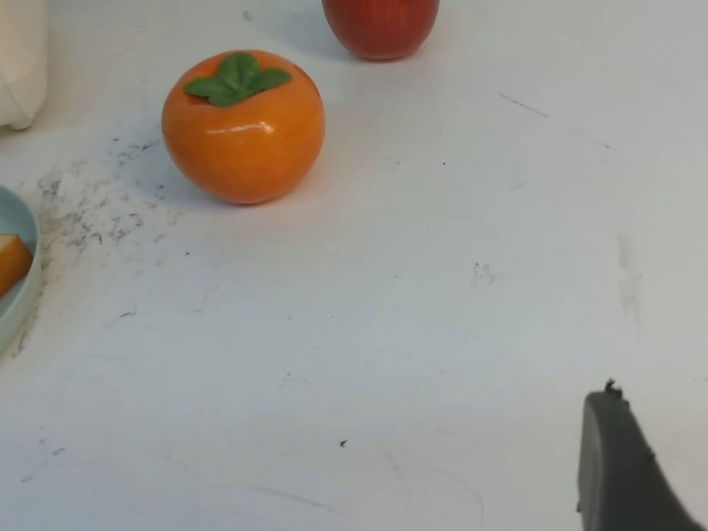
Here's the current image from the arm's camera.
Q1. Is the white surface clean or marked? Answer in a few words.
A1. Marked with dark scuffs

Q2. What's the camera's distance to the plate located at (8, 323) in m?
A2. around 0.322 m

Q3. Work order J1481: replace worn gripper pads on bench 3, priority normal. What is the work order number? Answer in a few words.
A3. J1481

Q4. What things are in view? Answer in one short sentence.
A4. An orange persimmon, part of a red fruit, the edge of a pale dish with a piece of bread-like food, part of a cream-coloured object and a dark gripper finger are on or above a scuffed white surface.

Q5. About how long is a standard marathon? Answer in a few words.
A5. About 42.2 kilometres

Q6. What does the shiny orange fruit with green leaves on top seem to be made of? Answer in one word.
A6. Plastic

Q7. Estimate the distance between the camera and the point at (541, 413). In m, please.
A7. around 0.253 m

